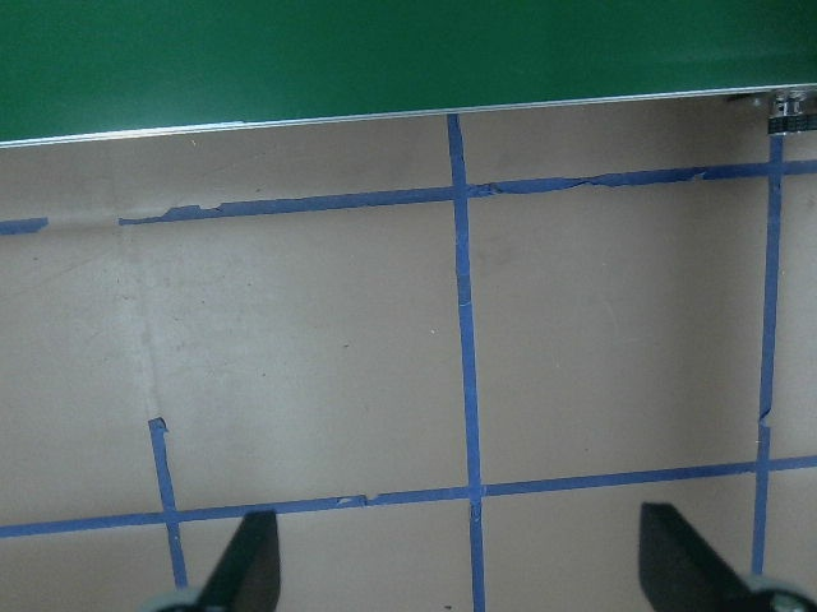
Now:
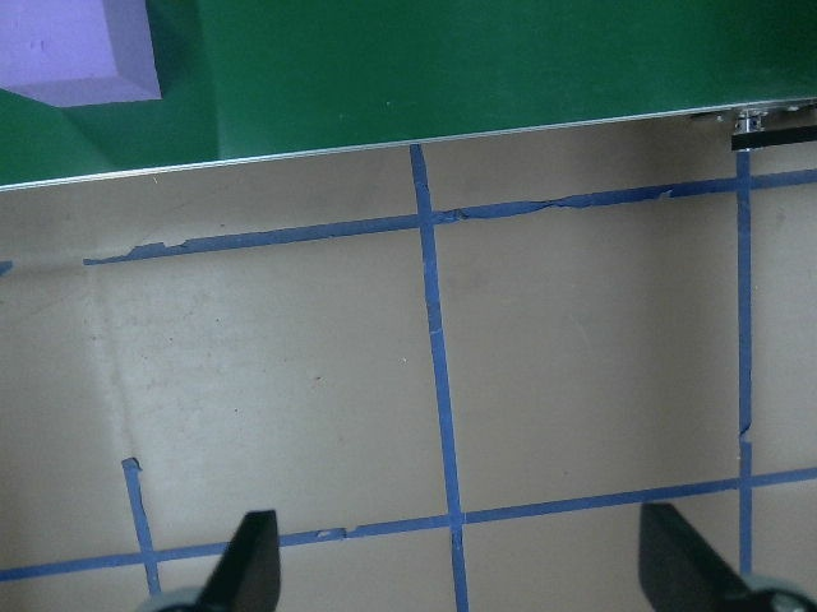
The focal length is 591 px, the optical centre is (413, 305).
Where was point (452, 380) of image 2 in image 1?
[478, 353]
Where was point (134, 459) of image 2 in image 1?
[161, 419]
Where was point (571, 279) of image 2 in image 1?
[601, 257]
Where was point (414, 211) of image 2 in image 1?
[449, 183]
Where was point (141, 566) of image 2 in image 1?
[162, 526]
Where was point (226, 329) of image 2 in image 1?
[257, 294]
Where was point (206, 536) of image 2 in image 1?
[227, 498]
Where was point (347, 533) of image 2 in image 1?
[368, 501]
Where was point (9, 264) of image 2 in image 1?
[45, 221]
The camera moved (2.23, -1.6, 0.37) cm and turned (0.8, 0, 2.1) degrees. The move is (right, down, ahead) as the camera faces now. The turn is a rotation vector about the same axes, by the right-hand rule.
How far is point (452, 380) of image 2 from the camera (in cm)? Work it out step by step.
In image 1: (478, 353)
Lens distortion: small
Without the rotation = (478, 353) rotated by (-0.8, 0, -2.1) degrees = (480, 359)
Disparity in x = 480 − 452 = 28 px
Pixels from centre = 480 − 413 = 67 px
Depth = (focal length × move right − pixels from centre × move ahead) / disparity = (591 × 2.23 − 67 × 0.37) / 28 = (1317.93 − 24.79) / 28 = 1293.14 / 28 = 46.2 cm
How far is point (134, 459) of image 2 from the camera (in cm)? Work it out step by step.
In image 1: (161, 419)
Lens distortion: small
Without the rotation = (161, 419) rotated by (-0.8, 0, -2.1) degrees = (165, 437)
Disparity in x = 165 − 134 = 31 px
Pixels from centre = 165 − 413 = -248 px
Depth = (focal length × move right − pixels from centre × move ahead) / disparity = (591 × 2.23 − (-248) × 0.37) / 31 = (1317.93 − (-91.76)) / 31 = 1409.69 / 31 = 45.5 cm
